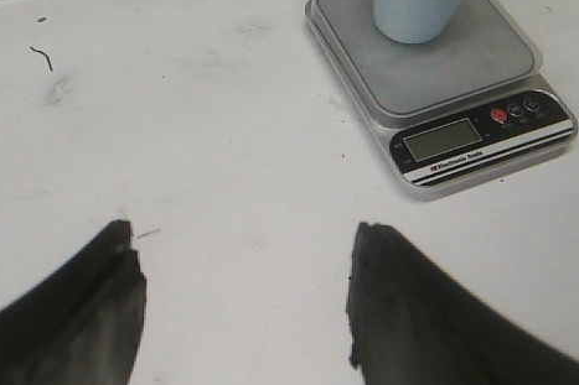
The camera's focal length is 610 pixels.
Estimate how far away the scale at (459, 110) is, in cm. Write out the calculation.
True size ≈ 14.5 cm
Edge pixels: (361, 114), (514, 27)
Apparent size = √((514 − 361)² + (114 − 27)²) = 176 px
Distance from the camera = focal length × true size ÷ apparent size = 610 × 14.5 ÷ 176 = 50.3 cm
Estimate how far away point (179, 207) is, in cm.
44.0
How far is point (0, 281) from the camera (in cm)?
40.9
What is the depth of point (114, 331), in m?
0.101
